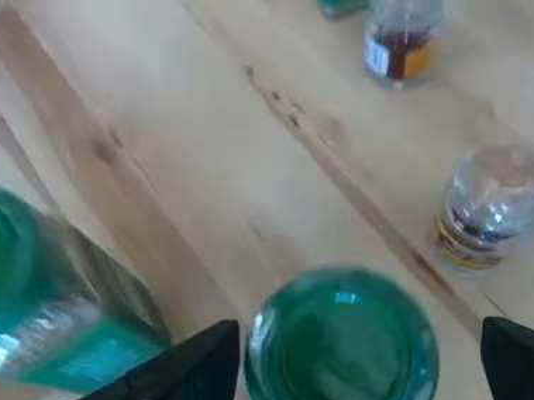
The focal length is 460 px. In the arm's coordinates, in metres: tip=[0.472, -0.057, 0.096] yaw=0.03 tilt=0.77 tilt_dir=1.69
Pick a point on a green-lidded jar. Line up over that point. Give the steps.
Green-lidded jar: pixel (344, 365)
Spot straight below the gripper: (361, 337)
Error right in the image ≈ -0.003 m
Error up in the image ≈ -0.008 m
Image right, in the arm's axes = (cos(yaw), sin(yaw)) = (cos(0.03), sin(0.03)) = (1.000, 0.030)
Image up, in the arm's axes = (-sin(yaw), cos(yaw)) = (-0.030, 1.000)
Move = error right * image right + error up * image up = -0.003 * (1.000, 0.030) + (-0.008) * (-0.030, 1.000) = (-0.003, -0.008) m
Goal = tip + move = (0.472, -0.057) + (-0.003, -0.008) = (0.469, -0.065) m
Length of the move = sqrt((-0.003)^2 + (-0.008)^2) = 0.009 m
Lined up already (within 0.02 m)? 0.009 < 0.02, so yes
